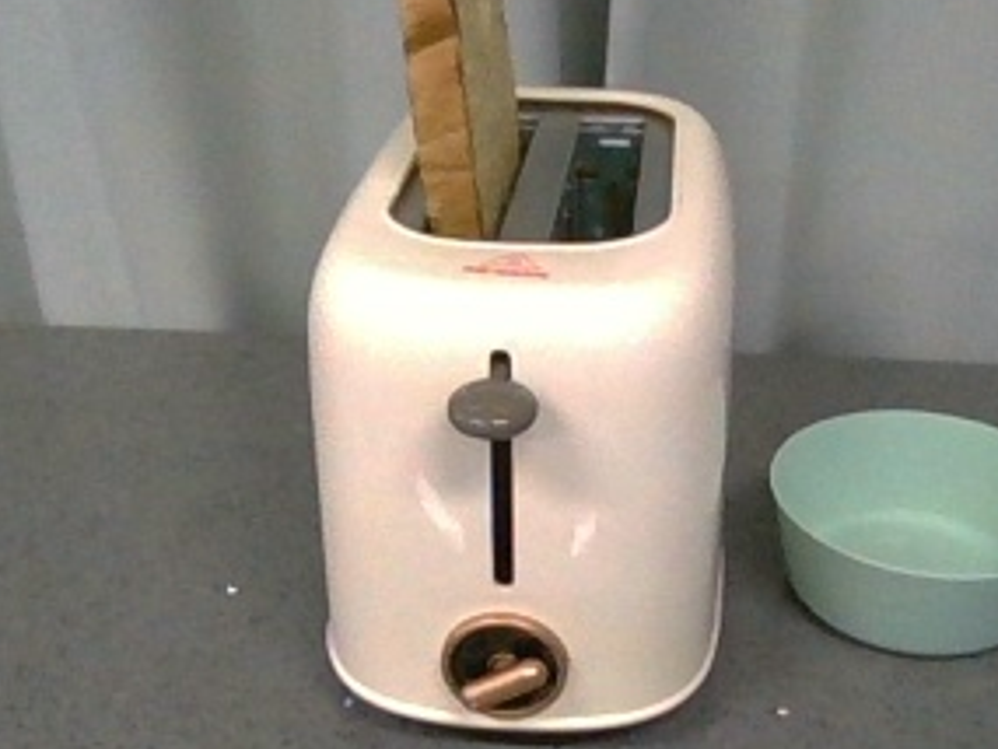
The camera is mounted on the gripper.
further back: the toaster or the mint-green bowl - The mint-green bowl.
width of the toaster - 123 millimeters.
